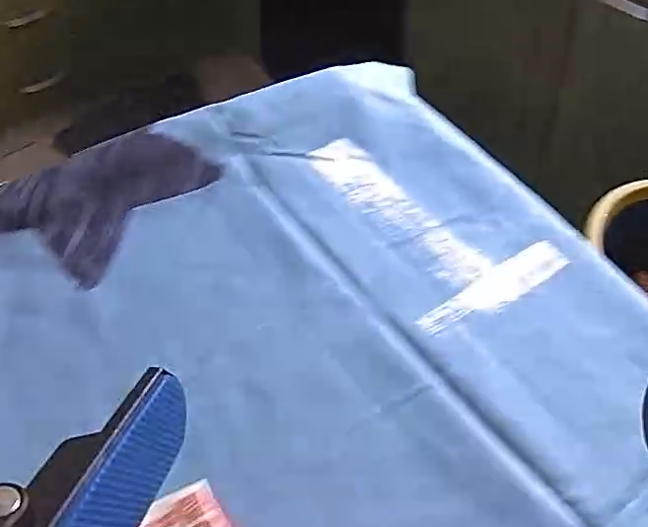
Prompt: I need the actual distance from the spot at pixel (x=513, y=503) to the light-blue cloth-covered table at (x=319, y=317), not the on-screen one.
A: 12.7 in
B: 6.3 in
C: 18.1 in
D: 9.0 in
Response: B

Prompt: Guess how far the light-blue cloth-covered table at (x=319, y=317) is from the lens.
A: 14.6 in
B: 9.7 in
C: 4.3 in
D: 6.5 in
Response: A

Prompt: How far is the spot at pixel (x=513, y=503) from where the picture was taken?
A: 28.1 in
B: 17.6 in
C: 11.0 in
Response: C

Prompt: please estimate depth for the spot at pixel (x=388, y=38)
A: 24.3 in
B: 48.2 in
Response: B

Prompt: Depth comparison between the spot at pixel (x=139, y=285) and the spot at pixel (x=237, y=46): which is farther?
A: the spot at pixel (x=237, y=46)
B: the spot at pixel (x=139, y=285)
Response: A

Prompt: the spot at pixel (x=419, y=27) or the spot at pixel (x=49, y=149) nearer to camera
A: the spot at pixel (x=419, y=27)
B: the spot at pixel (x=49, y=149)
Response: A

